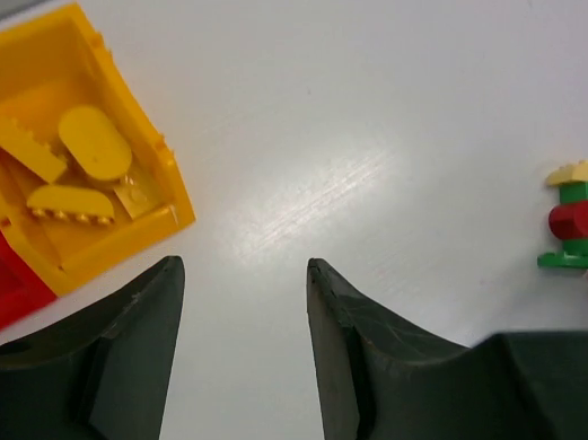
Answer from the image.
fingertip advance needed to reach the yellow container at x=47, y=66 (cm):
23.5
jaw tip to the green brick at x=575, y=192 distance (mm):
443
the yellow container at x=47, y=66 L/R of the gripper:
left
